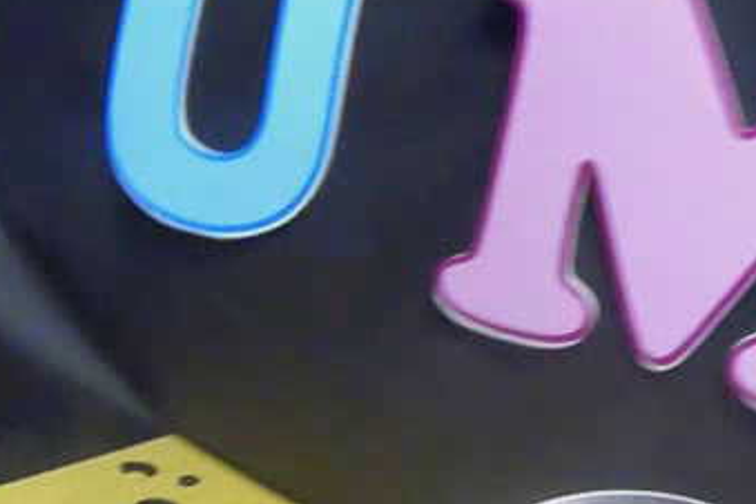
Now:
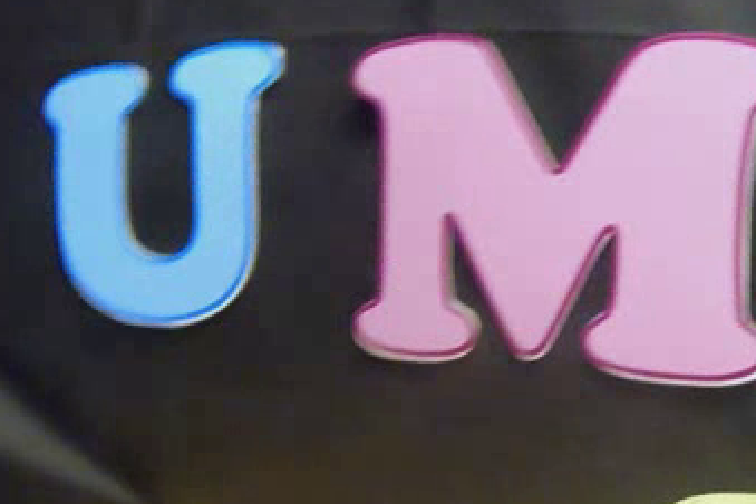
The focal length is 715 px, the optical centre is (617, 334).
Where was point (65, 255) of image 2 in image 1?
[110, 135]
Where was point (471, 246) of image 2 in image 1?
[610, 209]
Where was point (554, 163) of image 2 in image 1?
[743, 123]
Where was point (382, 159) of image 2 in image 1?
[513, 76]
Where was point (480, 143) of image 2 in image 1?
[648, 78]
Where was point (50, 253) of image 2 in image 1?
[95, 130]
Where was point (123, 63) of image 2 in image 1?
out of view
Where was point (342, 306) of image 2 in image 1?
[426, 253]
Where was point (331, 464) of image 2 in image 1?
[374, 435]
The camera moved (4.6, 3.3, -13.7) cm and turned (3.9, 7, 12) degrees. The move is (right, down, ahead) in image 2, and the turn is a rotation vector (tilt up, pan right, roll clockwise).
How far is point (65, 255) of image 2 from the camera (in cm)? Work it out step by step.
Same point in image 1: (110, 135)
Lens distortion: too large to triangulate
Depth by eye ≈ 59.0 cm
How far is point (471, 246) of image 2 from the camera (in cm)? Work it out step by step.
Same point in image 1: (610, 209)
Lens distortion: too large to triangulate
Depth by eye ≈ 56.5 cm
